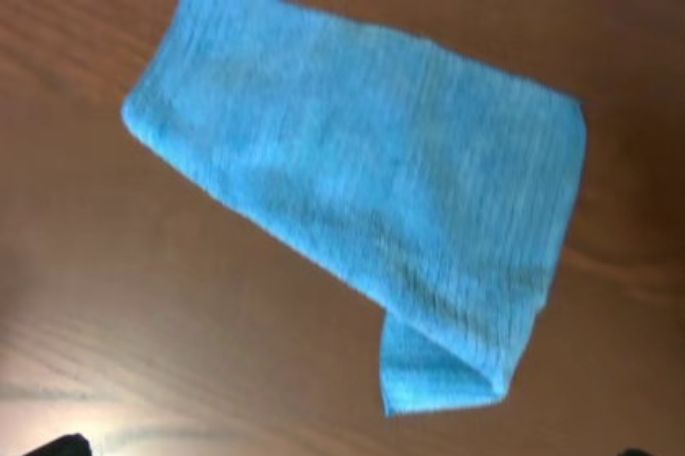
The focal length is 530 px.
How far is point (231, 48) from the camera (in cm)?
35.3
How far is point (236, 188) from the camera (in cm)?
34.1
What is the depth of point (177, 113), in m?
0.341
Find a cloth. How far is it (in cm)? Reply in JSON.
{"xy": [394, 154], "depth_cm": 34.4}
